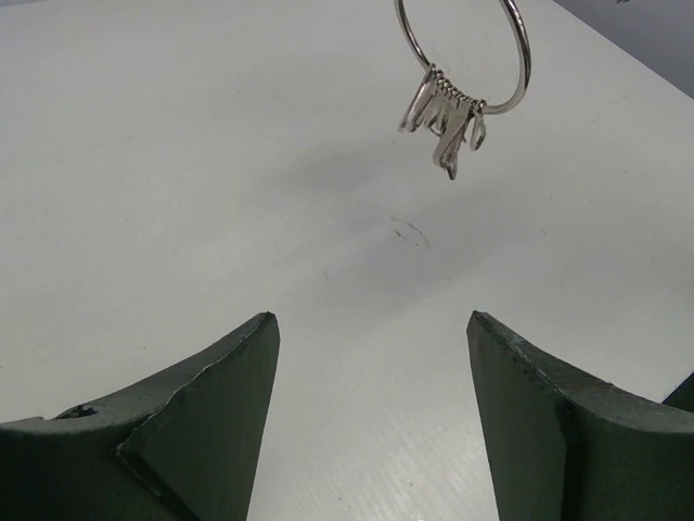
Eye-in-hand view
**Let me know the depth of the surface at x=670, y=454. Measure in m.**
0.045 m

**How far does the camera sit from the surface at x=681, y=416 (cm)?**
6.5 cm

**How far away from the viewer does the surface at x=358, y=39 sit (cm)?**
58.9 cm

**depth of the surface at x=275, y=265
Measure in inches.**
15.1 in

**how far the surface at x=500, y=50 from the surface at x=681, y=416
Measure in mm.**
644 mm

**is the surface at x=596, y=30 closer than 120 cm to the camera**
Yes

